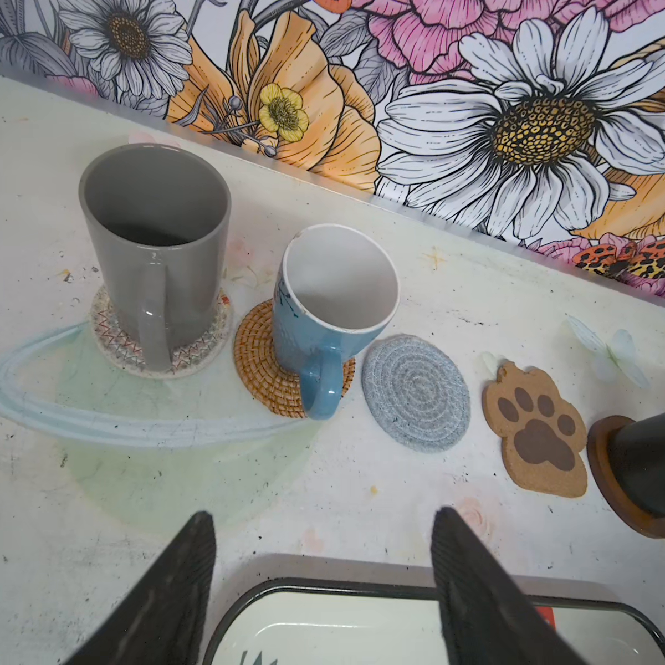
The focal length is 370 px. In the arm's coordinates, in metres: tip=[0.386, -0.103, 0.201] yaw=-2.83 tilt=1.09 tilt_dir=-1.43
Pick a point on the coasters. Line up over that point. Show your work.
Coasters: pixel (414, 392)
Where the gripper would land: (234, 571)
Offset right in the image ≈ 0.146 m
Offset up in the image ≈ 0.131 m
Image right, in the arm's axes = (cos(yaw), sin(yaw)) = (cos(-2.83), sin(-2.83)) = (-0.952, -0.307)
Image up, in the arm's axes = (-sin(yaw), cos(yaw)) = (0.307, -0.952)
Move = offset right × image right + offset up × image up = 0.146 × (-0.952, -0.307) + 0.131 × (0.307, -0.952) = (-0.099, -0.170) m
New position = tip + move = (0.386, -0.103) + (-0.099, -0.170) = (0.287, -0.273) m
Length of the move = √((-0.099)² + (-0.170)²) = 0.197 m
Lined up already (within 0.02 m)? 0.197 ≥ 0.02, so no
